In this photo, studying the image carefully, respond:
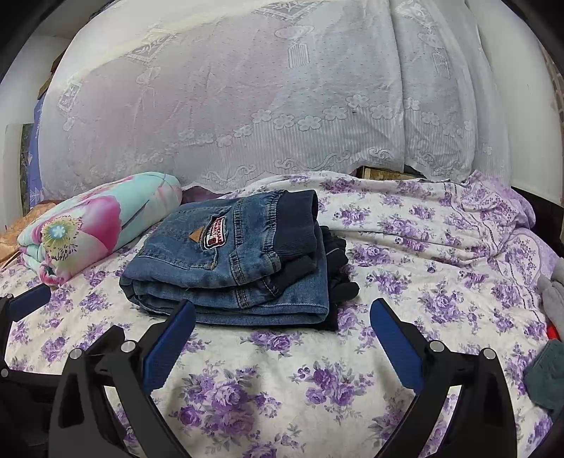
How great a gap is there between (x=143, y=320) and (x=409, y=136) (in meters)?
0.600

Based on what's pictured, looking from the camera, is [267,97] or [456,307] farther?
[267,97]

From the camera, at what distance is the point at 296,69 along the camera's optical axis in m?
0.394

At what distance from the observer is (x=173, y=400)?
12.2 cm

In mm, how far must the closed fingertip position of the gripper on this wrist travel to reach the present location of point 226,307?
92

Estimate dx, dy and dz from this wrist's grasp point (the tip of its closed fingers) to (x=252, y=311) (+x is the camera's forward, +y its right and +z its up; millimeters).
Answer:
(68, -30, -31)

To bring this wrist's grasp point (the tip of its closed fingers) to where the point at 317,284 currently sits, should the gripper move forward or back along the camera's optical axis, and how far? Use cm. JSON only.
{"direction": "forward", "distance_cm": 7.1}

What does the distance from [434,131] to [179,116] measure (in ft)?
2.177

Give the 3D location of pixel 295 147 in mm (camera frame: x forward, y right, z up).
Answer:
(463, 29, 212)

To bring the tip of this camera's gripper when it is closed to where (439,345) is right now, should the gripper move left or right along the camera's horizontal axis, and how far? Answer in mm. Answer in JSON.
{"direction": "right", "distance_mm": 61}

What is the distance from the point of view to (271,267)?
0.626ft

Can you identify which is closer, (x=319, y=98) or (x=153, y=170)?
(x=319, y=98)

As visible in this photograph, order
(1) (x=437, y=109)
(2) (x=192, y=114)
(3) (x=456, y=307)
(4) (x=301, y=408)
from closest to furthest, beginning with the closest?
(4) (x=301, y=408) → (3) (x=456, y=307) → (1) (x=437, y=109) → (2) (x=192, y=114)

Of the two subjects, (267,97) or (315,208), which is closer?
(315,208)

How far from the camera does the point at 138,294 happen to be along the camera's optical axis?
19.9 centimetres

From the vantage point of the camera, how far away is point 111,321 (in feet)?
0.626

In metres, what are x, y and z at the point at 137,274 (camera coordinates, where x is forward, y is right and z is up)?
(0.192, -0.155, -0.036)

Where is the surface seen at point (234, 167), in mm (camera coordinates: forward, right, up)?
(525, -125, 187)

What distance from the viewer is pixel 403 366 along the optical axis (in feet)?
0.228

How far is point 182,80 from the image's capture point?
434mm

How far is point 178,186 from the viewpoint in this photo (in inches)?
21.22

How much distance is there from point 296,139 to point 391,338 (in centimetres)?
46.2

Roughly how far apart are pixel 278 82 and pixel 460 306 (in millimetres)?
562

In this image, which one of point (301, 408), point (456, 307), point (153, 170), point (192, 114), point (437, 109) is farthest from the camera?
point (153, 170)

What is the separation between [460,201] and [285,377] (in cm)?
51.8

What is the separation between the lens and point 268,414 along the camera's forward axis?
0.390ft

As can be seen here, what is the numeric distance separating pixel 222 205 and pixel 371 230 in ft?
0.783
